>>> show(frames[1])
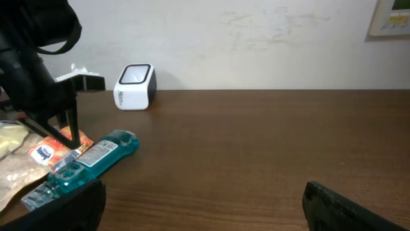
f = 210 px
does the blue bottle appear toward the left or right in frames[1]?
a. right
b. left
b
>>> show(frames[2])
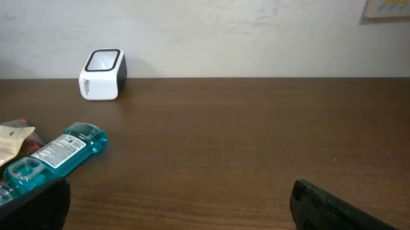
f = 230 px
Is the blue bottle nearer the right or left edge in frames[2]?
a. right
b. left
b
